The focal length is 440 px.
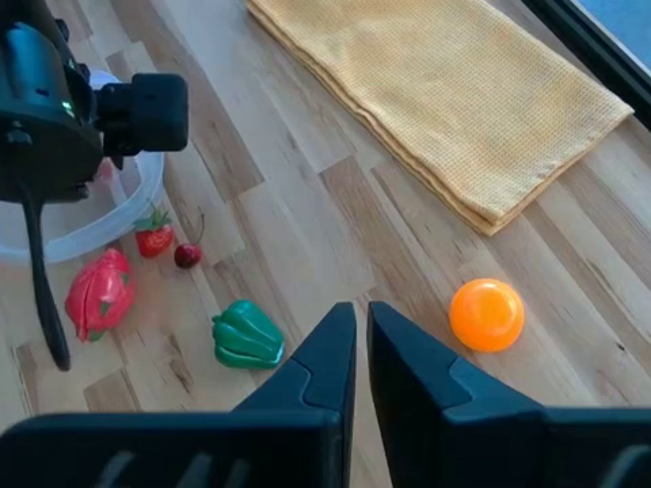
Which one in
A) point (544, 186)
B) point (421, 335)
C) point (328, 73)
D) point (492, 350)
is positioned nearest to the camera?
point (421, 335)

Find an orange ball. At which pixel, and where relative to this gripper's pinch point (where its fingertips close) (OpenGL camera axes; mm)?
(486,315), offset (112, -34, -223)

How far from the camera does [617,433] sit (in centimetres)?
3.6

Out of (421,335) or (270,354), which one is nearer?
(421,335)

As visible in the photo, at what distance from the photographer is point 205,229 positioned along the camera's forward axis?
0.410 m

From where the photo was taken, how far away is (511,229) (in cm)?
38.8

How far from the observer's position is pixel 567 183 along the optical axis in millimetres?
399

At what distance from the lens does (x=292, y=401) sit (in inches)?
2.38

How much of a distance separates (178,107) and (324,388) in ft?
0.734

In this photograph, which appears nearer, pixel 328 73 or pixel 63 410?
pixel 63 410

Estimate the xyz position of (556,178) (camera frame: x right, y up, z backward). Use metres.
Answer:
(0.209, 0.059, -0.402)

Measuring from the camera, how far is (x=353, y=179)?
41.6 cm

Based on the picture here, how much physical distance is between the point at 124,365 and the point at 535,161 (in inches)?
15.94

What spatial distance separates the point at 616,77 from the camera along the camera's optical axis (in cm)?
43.0

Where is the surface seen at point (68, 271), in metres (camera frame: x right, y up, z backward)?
(-0.240, -0.026, -0.406)

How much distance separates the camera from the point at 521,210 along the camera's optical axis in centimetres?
39.4

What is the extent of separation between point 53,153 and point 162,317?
194 mm

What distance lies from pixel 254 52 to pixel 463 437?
496mm
